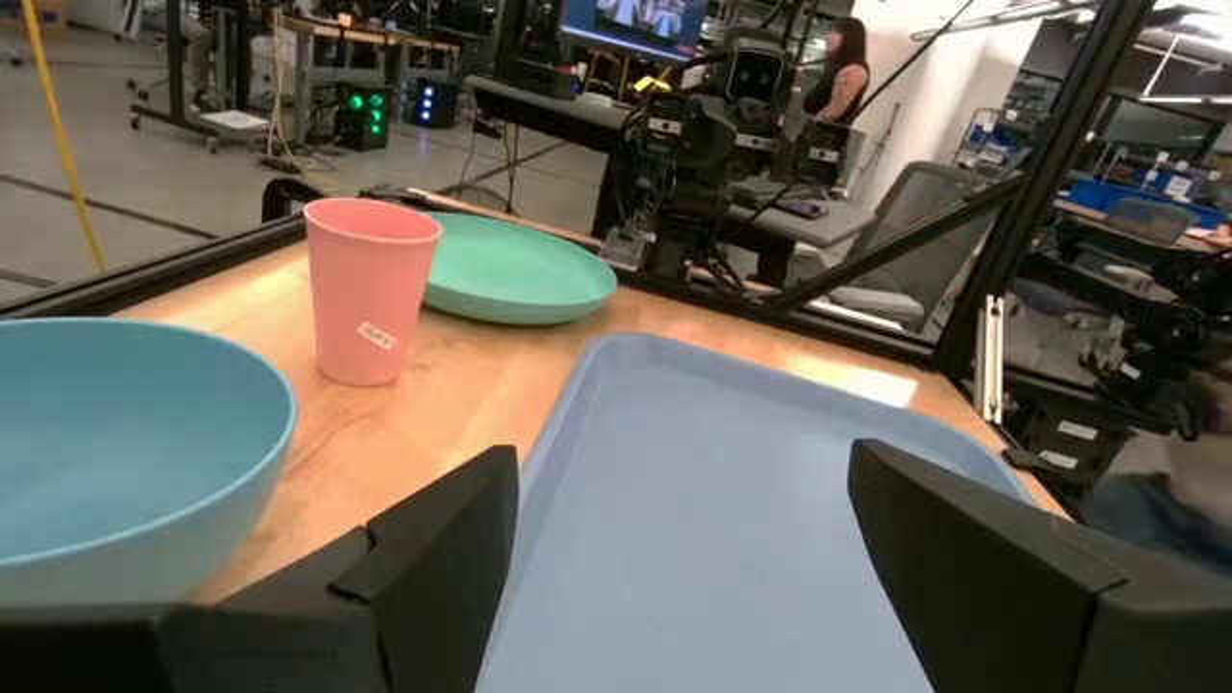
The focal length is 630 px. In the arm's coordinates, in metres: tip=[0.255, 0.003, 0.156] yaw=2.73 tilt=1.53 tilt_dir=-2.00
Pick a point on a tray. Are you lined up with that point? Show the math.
Tray: pixel (770, 503)
Going straight down, the gripper lands: below the image
Gap right in the image ≈ 0.137 m
Gap up in the image ≈ 0.253 m
Image right, in the arm's axes = (cos(yaw), sin(yaw)) = (cos(2.73), sin(2.73)) = (-0.916, 0.400)
Image up, in the arm's axes = (-sin(yaw), cos(yaw)) = (-0.400, -0.916)
Move = gap right × image right + gap up × image up = 0.137 × (-0.916, 0.400) + 0.253 × (-0.400, -0.916) = (-0.227, -0.177) m
Target = tip + move = (0.255, 0.003) + (-0.227, -0.177) = (0.028, -0.174) m
Distance to move = √((-0.227)² + (-0.177)²) = 0.288 m
Lined up (within 0.02 m)? 0.288 ≥ 0.02, so no
